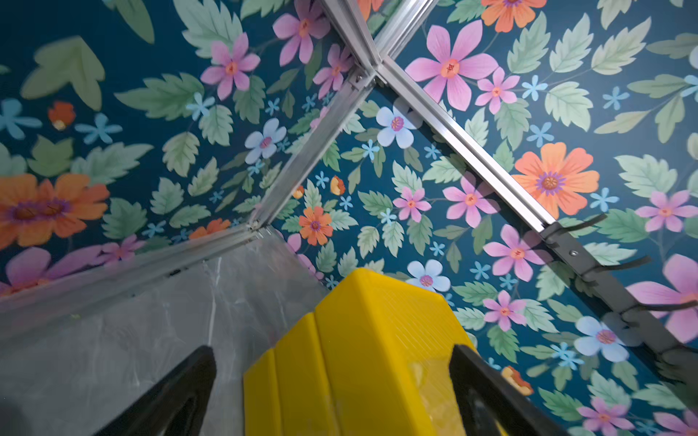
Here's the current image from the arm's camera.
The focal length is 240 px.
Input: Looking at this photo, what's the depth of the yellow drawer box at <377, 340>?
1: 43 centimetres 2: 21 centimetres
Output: 2
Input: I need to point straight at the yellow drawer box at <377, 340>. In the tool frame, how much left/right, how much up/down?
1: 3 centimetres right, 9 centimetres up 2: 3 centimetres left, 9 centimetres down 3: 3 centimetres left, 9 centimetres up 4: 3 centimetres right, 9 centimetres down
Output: 4
